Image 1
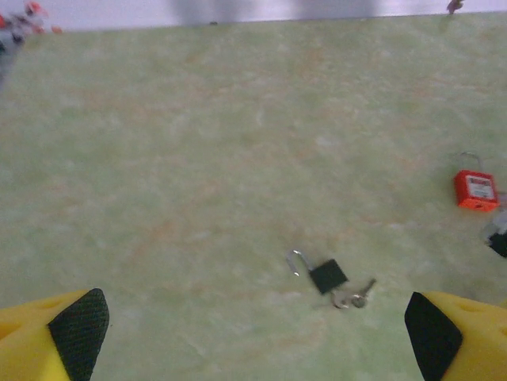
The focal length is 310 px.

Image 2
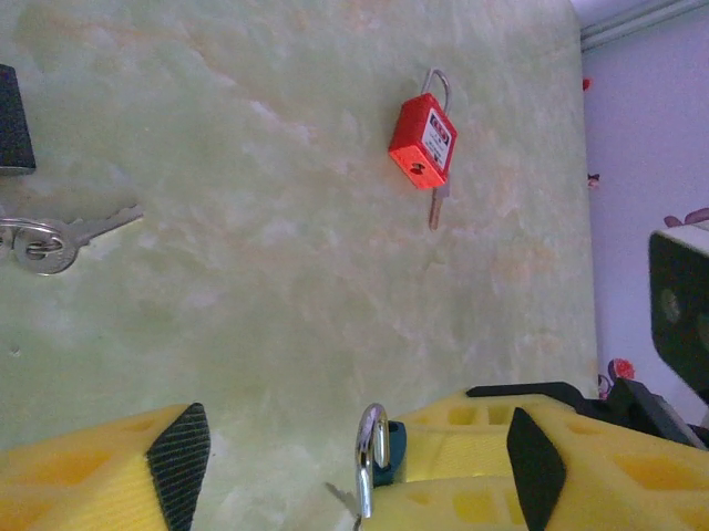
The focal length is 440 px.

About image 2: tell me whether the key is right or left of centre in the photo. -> left
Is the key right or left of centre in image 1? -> right
